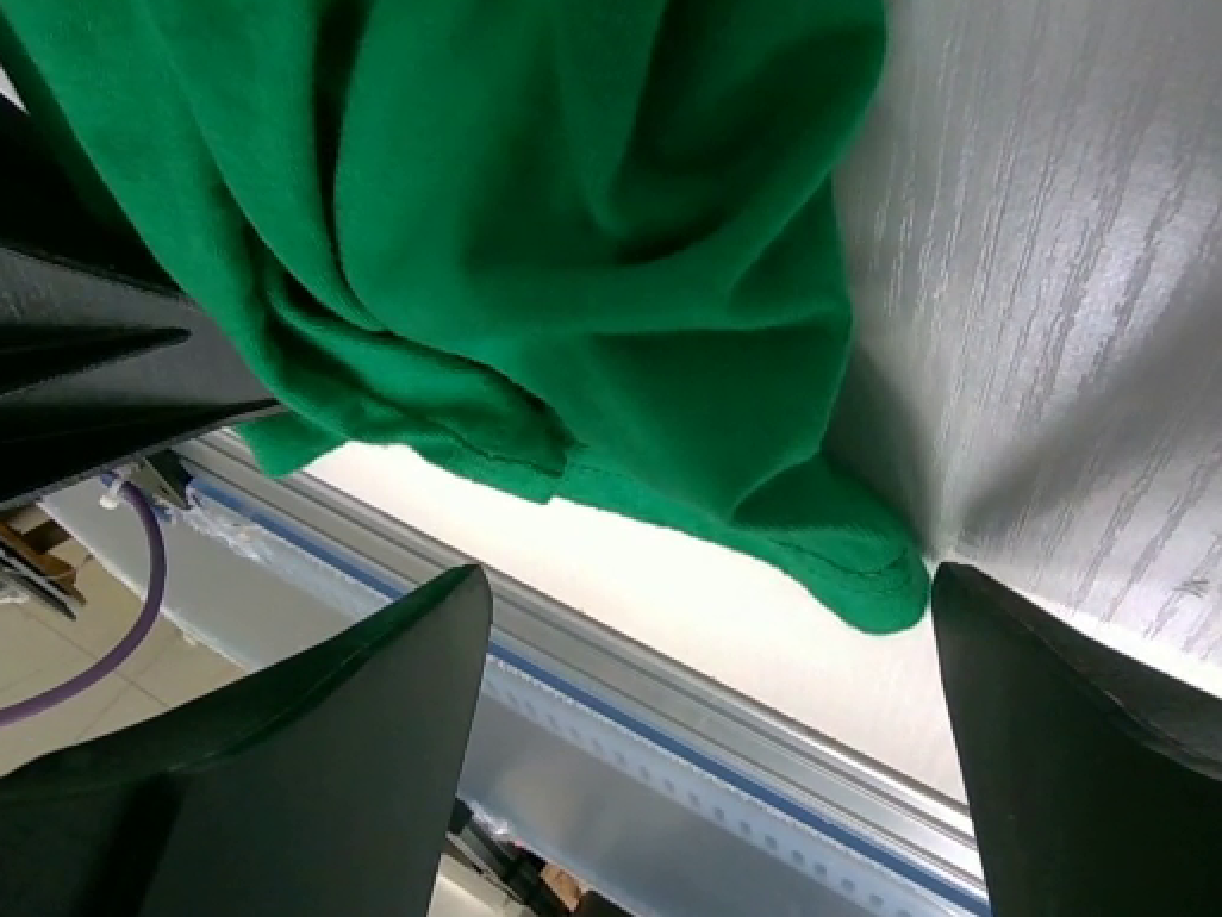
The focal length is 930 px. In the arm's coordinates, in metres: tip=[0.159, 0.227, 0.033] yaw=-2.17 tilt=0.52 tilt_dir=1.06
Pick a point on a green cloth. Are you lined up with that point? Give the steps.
Green cloth: at (482, 160)
Going straight down, the gripper lands at: (783, 475)
Gap right in the image ~ -0.029 m
Gap up in the image ~ 0.069 m
Image right, in the arm's axes = (cos(yaw), sin(yaw)) = (cos(-2.17), sin(-2.17)) = (-0.564, -0.826)
Image up, in the arm's axes = (-sin(yaw), cos(yaw)) = (0.826, -0.564)
Move = gap right * image right + gap up * image up = -0.029 * (-0.564, -0.826) + 0.069 * (0.826, -0.564) = (0.073, -0.015) m
New position = tip + move = (0.159, 0.227) + (0.073, -0.015) = (0.232, 0.212) m
Distance to move = sqrt(0.073**2 + (-0.015)**2) = 0.075 m
Lined up (within 0.02 m)? 0.075 >= 0.02, so no
